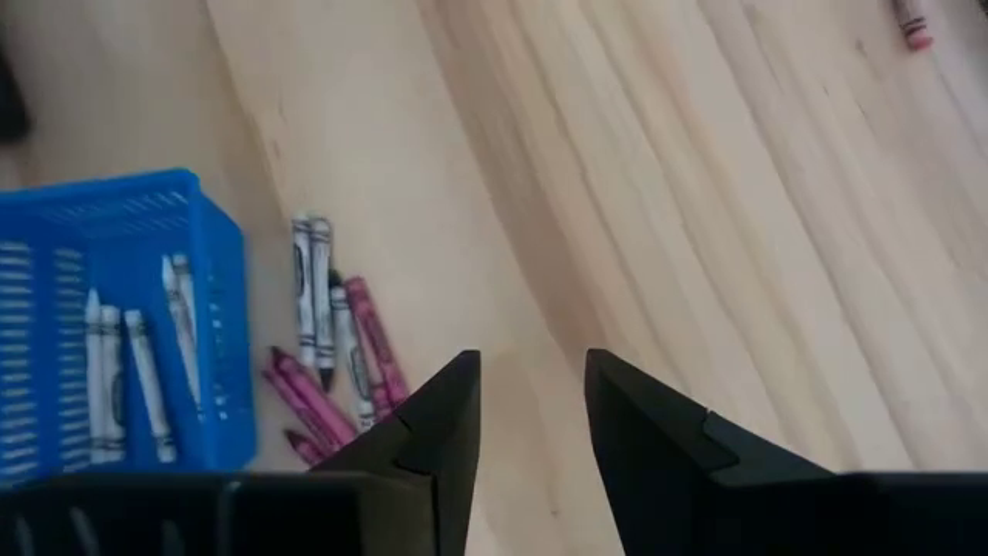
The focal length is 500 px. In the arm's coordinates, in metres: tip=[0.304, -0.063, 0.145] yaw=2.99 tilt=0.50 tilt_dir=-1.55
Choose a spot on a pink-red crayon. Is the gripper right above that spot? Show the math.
Pink-red crayon: at (358, 292)
Where the gripper would land: (537, 355)
Gap right in the picture ≈ -0.094 m
Gap up in the picture ≈ 0.033 m
Picture right, in the arm's axes = (cos(yaw), sin(yaw)) = (cos(2.99), sin(2.99)) = (-0.989, 0.151)
Picture up, in the arm's axes = (-sin(yaw), cos(yaw)) = (-0.151, -0.989)
Move = gap right × picture right + gap up × picture up = -0.094 × (-0.989, 0.151) + 0.033 × (-0.151, -0.989) = (0.088, -0.047) m
Target = tip + move = (0.304, -0.063) + (0.088, -0.047) = (0.392, -0.110) m
Length of the move = √(0.088² + (-0.047)²) = 0.100 m
Lined up (within 0.02 m)? 0.100 ≥ 0.02, so no
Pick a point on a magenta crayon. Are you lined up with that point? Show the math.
Magenta crayon: at (334, 419)
Where the gripper would land: (537, 355)
Gap right in the picture ≈ -0.105 m
Gap up in the picture ≈ -0.033 m
Picture right, in the arm's axes = (cos(yaw), sin(yaw)) = (cos(2.99), sin(2.99)) = (-0.989, 0.151)
Picture up, in the arm's axes = (-sin(yaw), cos(yaw)) = (-0.151, -0.989)
Move = gap right × picture right + gap up × picture up = -0.105 × (-0.989, 0.151) + (-0.033) × (-0.151, -0.989) = (0.109, 0.017) m
Target = tip + move = (0.304, -0.063) + (0.109, 0.017) = (0.413, -0.046) m
Length of the move = √(0.109² + 0.017²) = 0.110 m
Lined up (within 0.02 m)? 0.110 ≥ 0.02, so no
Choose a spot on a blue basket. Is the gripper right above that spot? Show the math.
Blue basket: at (90, 232)
Where the gripper would land: (537, 355)
Gap right in the picture ≈ -0.235 m
Gap up in the picture ≈ 0.064 m
Picture right, in the arm's axes = (cos(yaw), sin(yaw)) = (cos(2.99), sin(2.99)) = (-0.989, 0.151)
Picture up, in the arm's axes = (-sin(yaw), cos(yaw)) = (-0.151, -0.989)
Move = gap right × picture right + gap up × picture up = -0.235 × (-0.989, 0.151) + 0.064 × (-0.151, -0.989) = (0.223, -0.099) m
Target = tip + move = (0.304, -0.063) + (0.223, -0.099) = (0.527, -0.162) m
Length of the move = √(0.223² + (-0.099)²) = 0.244 m
Lined up (within 0.02 m)? 0.244 ≥ 0.02, so no
